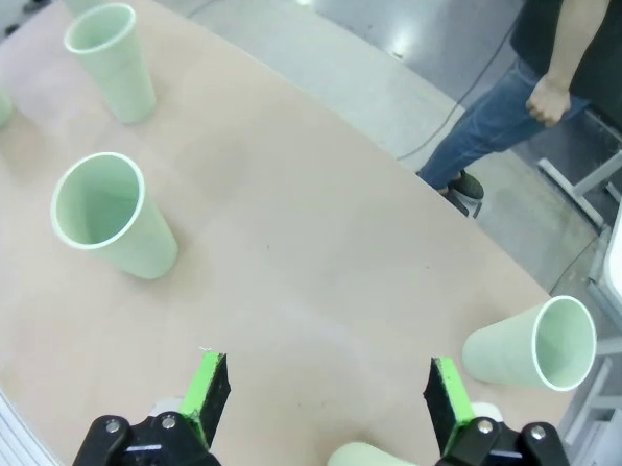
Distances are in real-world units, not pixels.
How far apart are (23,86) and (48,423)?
0.562 metres

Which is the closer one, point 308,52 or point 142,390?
point 142,390

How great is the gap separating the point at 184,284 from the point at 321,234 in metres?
0.176

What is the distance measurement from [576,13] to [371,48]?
1.492m

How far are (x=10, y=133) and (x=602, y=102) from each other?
3.862 feet

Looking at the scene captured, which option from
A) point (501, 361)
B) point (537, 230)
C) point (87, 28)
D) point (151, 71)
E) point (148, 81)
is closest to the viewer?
point (501, 361)

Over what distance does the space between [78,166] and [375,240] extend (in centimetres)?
34.2

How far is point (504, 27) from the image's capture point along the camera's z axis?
2.101 m

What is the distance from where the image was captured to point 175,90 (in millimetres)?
507

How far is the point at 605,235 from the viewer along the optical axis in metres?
1.567

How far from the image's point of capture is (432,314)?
1.426 feet

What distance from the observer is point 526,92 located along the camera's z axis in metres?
0.772

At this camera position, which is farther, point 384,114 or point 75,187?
point 384,114

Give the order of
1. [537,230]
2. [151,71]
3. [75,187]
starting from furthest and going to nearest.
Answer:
[537,230], [151,71], [75,187]

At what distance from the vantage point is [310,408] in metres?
0.386

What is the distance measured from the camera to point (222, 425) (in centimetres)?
37.1

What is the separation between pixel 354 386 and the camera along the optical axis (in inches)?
15.68

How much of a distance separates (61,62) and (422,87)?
1.685 meters

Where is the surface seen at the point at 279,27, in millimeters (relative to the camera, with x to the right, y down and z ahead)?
(-167, -1120, 1817)

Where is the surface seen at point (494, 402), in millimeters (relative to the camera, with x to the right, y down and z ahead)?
(236, 214, 402)

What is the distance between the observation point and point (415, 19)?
1.980 m

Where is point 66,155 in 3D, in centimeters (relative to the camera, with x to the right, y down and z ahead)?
(-35.6, -11.7, 45.6)

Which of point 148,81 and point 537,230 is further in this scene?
point 537,230
